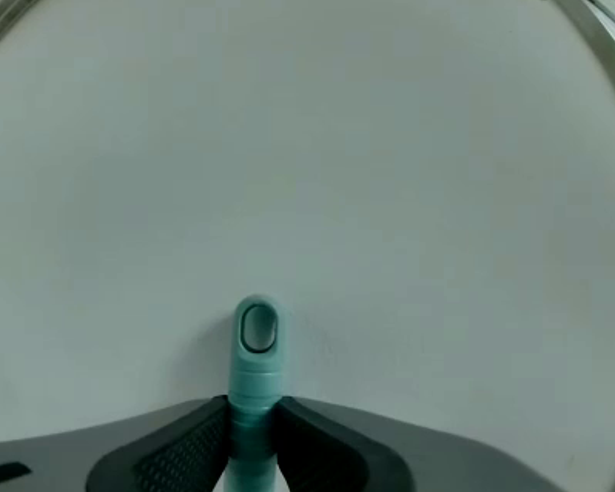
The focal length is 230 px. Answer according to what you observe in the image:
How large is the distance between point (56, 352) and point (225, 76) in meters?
0.228

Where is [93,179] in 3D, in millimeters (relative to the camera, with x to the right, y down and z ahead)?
(-141, -52, 116)

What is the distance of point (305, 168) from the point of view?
121 mm

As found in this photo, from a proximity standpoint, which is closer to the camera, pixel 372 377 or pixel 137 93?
pixel 372 377

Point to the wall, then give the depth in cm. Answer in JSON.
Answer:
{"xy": [295, 114], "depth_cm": 12.7}

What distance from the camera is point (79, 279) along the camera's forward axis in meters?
0.103

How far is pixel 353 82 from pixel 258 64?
0.203 feet

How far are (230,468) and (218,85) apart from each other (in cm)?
22.2

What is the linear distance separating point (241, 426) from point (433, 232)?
13.1 centimetres

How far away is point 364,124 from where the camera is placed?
0.127 metres

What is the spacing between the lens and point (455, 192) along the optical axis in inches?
4.79

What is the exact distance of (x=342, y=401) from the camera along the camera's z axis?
101 mm

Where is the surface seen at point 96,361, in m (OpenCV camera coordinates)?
(-0.127, 0.070, 0.094)

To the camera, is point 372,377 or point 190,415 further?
point 372,377

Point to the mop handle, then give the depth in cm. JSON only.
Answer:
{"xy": [256, 327], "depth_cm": 9.6}

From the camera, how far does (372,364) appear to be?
0.346 ft

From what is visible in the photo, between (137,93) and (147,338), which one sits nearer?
(147,338)

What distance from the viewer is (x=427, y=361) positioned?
10.7 cm

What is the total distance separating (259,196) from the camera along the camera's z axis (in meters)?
0.118
